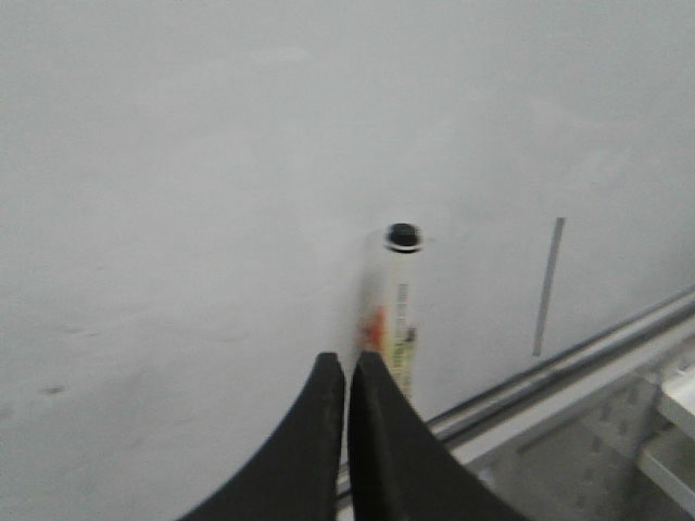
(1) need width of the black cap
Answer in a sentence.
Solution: I'd say 1.4 centimeters.
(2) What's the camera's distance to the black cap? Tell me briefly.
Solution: 22.7 centimeters.
